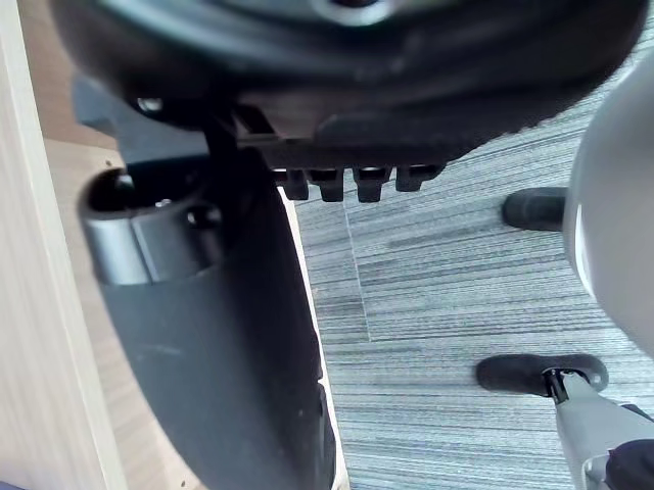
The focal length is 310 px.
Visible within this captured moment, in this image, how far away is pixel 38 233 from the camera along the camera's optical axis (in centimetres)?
26.2

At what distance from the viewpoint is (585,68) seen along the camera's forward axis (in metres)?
0.04

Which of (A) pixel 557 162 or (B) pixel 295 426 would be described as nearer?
(B) pixel 295 426

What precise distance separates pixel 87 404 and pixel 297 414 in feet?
1.00

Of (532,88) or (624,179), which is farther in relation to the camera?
(624,179)

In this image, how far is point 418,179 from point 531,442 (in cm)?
67.8

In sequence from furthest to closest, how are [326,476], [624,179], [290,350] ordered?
[624,179], [326,476], [290,350]

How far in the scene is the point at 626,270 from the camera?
174 mm

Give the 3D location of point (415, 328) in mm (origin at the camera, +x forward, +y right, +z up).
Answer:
(613, 163, -159)

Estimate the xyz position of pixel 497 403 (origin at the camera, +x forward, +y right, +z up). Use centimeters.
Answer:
(57.4, 30.4, -29.0)

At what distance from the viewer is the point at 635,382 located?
0.49 meters

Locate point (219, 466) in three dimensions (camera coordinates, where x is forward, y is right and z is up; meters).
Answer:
(0.071, -0.026, -0.050)

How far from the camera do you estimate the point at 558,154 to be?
1.610 feet

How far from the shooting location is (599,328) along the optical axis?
0.50 m

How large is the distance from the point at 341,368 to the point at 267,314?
0.67m

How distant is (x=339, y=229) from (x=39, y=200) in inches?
18.50

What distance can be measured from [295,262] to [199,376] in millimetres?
34

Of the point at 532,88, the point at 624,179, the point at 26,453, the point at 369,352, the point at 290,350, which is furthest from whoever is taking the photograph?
the point at 369,352

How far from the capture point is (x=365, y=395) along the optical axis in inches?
26.44

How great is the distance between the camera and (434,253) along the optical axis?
58.2 cm

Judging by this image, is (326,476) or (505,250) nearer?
(326,476)

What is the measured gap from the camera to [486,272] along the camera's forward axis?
55.1 cm

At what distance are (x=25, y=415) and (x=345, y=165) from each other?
1.295 ft
